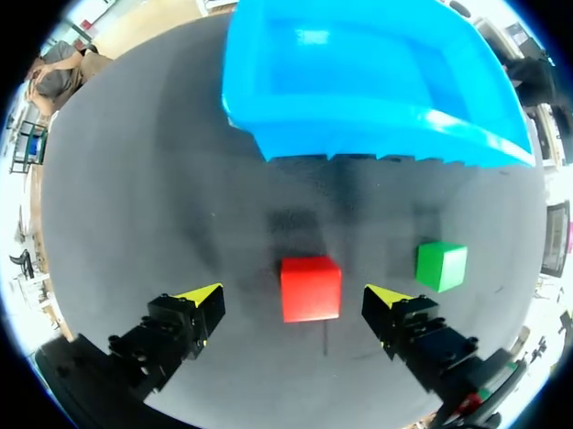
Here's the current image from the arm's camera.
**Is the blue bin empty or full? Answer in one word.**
Empty

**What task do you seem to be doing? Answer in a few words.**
Picking up blocks

**Depth estimate for the small red cube seen at (311, 289), please.**
~3.6 inches

**Please estimate how far the small red cube seen at (311, 289) lies from pixel (214, 71).**
~6.6 inches

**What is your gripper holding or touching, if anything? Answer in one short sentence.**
My gripper isn't holding anything.

